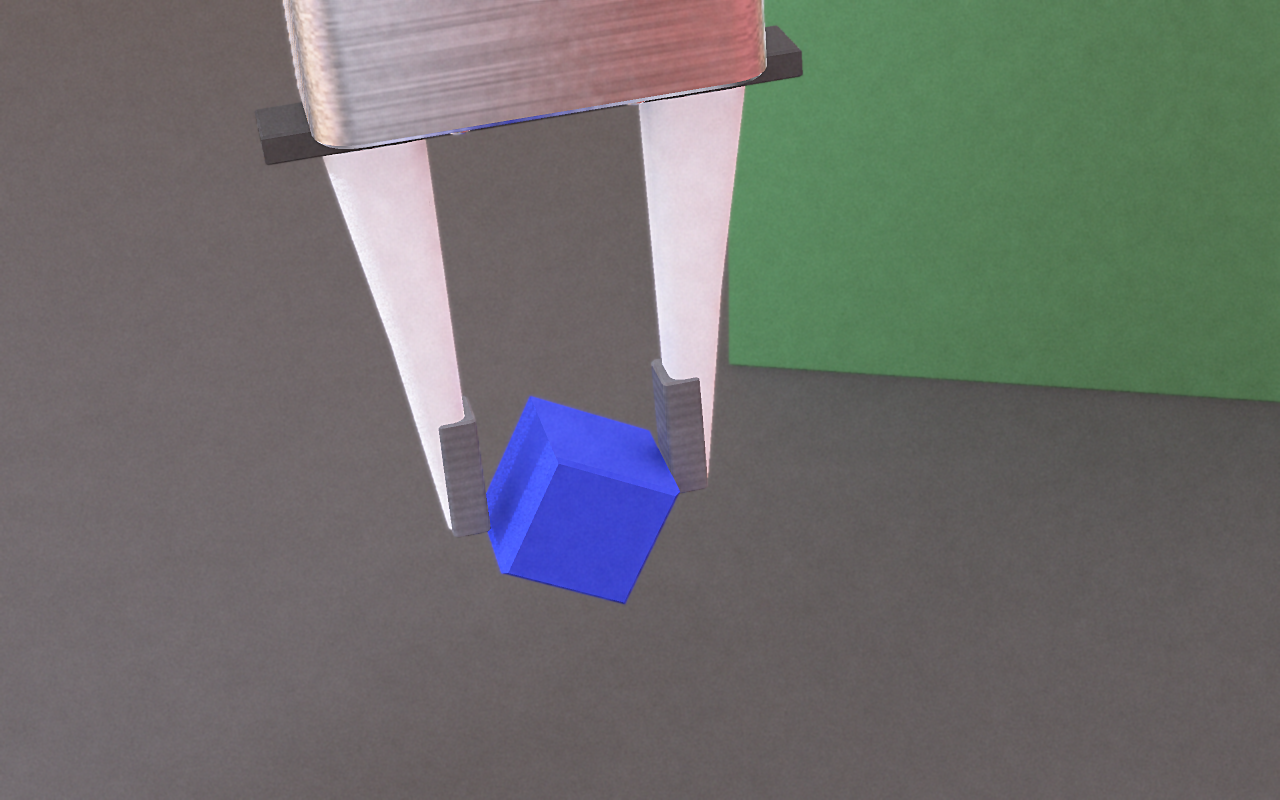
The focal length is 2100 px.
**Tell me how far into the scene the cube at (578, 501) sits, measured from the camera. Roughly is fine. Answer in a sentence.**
I'd estimate 0.4 m.

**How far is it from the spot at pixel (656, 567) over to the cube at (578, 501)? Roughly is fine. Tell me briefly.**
Looks like 1.4 m.

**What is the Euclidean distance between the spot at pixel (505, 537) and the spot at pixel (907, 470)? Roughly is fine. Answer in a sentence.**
I'd say 1.6 m.

